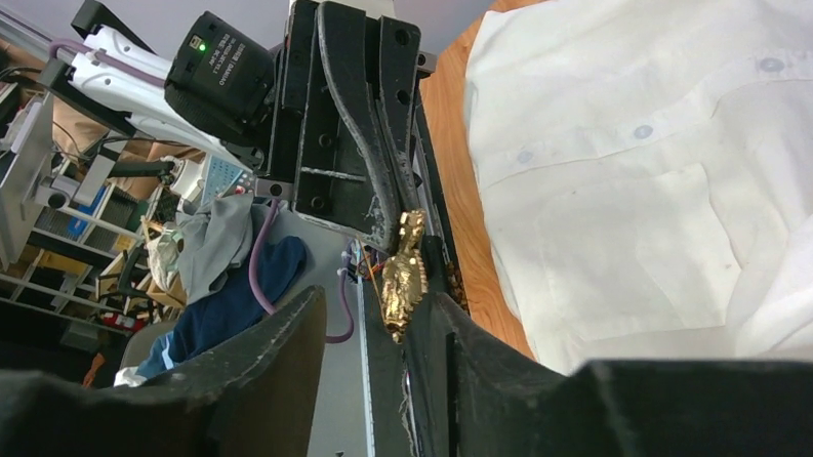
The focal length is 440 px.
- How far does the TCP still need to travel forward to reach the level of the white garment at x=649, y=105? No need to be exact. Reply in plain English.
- The white garment at x=649, y=105 is 0.21 metres ahead.
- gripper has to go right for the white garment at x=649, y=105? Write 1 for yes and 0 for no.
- 1
